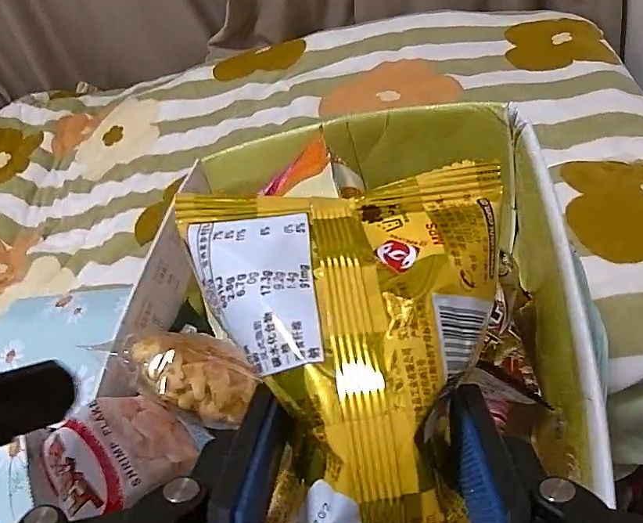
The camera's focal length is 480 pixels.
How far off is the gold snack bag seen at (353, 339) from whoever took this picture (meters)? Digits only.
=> 0.097
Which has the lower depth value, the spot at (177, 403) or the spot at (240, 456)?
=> spot at (240, 456)
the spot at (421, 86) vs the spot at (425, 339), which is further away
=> spot at (421, 86)
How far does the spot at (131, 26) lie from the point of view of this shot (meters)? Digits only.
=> 1.388
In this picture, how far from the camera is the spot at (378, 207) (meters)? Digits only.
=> 0.118
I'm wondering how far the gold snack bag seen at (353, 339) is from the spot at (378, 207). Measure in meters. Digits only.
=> 0.037
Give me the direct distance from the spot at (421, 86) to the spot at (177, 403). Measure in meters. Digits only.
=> 0.863
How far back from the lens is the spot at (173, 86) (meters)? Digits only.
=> 1.225
